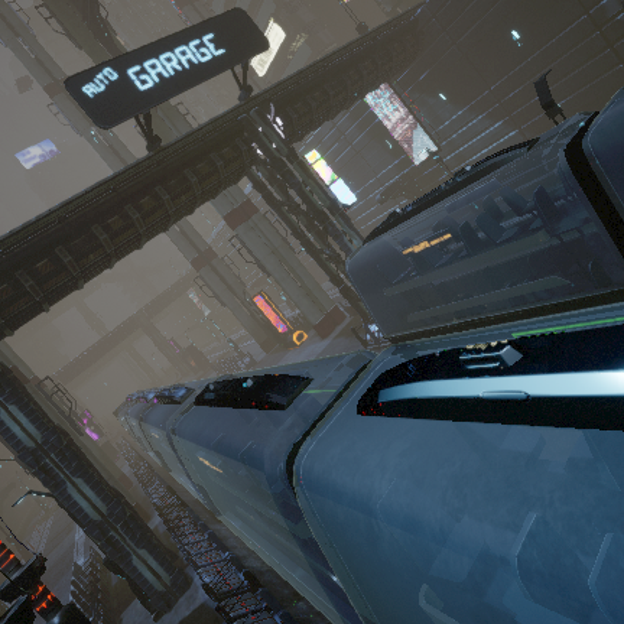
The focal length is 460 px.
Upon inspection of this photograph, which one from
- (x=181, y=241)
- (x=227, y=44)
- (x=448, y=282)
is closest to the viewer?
(x=448, y=282)

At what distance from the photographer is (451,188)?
34.5 ft

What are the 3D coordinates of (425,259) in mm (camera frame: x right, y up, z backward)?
(2976, 1434, -11962)

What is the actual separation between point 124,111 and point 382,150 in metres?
22.7

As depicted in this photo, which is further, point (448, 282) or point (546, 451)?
point (448, 282)

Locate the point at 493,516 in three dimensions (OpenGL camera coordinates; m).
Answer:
(1.89, -2.08, -5.09)

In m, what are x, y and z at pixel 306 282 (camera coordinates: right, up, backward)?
(-0.31, 2.09, -30.13)

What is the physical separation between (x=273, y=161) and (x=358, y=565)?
17.3 metres

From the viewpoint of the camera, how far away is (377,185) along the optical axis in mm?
35894

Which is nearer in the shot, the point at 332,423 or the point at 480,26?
the point at 332,423

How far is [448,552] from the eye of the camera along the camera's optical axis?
445 cm

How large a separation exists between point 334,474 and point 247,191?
49.6 m

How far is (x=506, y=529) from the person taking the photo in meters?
4.84

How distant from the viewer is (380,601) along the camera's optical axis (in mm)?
5375

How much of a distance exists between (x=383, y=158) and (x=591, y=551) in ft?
108

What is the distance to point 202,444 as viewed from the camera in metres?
12.0

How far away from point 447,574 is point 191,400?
1491cm

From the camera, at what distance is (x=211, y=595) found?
1212 centimetres

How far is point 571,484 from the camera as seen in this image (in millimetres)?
4479

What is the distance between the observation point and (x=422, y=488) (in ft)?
19.1

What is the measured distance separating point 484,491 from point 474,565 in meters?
1.35

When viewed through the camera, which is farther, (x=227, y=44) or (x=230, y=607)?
(x=227, y=44)

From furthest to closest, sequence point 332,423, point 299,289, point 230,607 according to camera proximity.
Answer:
point 299,289
point 230,607
point 332,423
